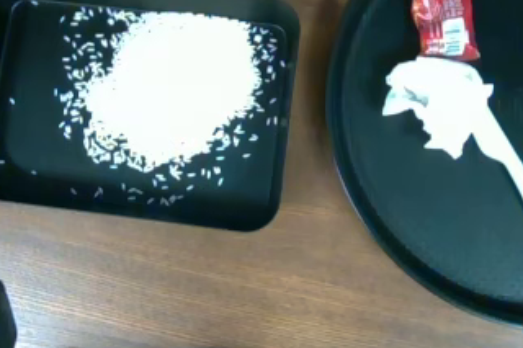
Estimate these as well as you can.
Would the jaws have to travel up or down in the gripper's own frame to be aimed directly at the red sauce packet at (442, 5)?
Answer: To aim directly at the red sauce packet at (442, 5), the end effector must shift, in its own frame, down.
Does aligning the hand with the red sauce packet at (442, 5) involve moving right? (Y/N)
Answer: Y
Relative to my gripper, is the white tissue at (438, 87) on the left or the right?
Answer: From the hand's current position, the white tissue at (438, 87) is to the right.
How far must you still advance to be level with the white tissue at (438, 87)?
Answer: The axial distance from the jaws to the white tissue at (438, 87) is 31.7 cm.
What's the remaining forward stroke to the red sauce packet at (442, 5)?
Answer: For the fingertips to be even with the red sauce packet at (442, 5), the arm must advance 35.8 cm.
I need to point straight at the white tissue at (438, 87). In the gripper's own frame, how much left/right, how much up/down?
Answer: In gripper coordinates, pointing the fingers straight at the white tissue at (438, 87) calls for a shift of 12.9 cm right and 9.1 cm down.
